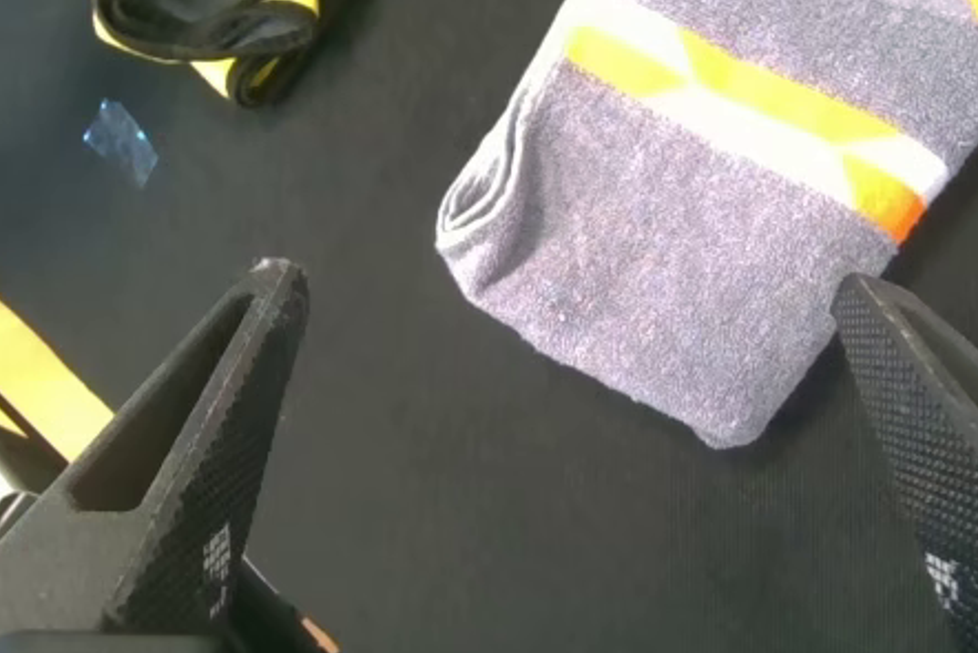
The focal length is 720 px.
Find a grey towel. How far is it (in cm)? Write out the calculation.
Location: (777, 74)
Opposite edges: (566, 2), (902, 240)
Size in the image = sqrt((902 - 566)^2 + (240 - 2)^2) = 412 px
Real size: about 16.4 cm
Distance = focal length * real size / size in the image = 720 * 16.4 / 412 = 28.7 cm
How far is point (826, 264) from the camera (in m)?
0.263
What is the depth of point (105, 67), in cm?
45.5
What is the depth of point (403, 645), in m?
0.378
